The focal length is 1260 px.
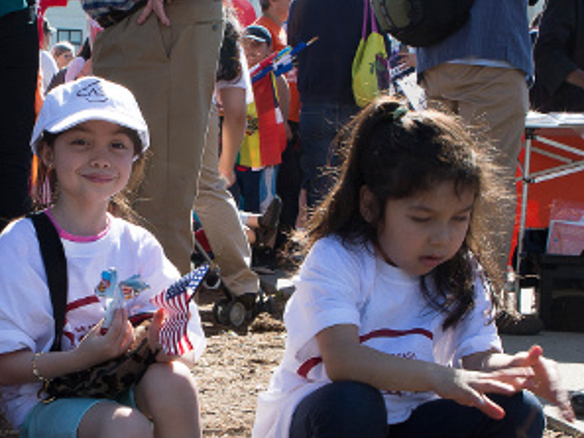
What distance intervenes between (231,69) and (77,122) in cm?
348

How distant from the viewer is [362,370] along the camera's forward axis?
2.52 metres

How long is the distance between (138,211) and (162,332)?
1528mm

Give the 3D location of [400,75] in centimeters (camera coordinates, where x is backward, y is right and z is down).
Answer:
(-770, 66, -88)

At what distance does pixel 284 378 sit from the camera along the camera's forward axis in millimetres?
2742

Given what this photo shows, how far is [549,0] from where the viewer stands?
681cm

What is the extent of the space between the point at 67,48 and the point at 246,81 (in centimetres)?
643

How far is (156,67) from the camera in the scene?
404 cm

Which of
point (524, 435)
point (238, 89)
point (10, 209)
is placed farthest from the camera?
point (238, 89)

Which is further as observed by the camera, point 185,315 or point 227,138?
point 227,138

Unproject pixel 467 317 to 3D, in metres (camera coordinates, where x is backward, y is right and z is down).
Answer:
(-2.77, 0.38, 0.21)

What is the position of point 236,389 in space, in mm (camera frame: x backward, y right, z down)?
(-4098, -179, 554)

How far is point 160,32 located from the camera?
4026 mm

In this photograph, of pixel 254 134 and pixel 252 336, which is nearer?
pixel 252 336

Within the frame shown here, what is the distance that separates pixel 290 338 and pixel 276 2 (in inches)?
290

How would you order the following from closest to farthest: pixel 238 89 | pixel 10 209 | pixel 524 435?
pixel 524 435 < pixel 10 209 < pixel 238 89

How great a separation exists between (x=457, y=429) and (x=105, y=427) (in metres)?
0.72

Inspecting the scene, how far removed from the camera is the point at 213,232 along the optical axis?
5.62 m

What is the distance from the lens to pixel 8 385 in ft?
8.96

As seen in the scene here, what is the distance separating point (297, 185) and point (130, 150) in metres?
7.59

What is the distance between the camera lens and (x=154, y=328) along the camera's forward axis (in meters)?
2.60

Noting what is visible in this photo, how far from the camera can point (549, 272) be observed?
576 cm

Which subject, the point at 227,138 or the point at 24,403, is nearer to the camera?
the point at 24,403
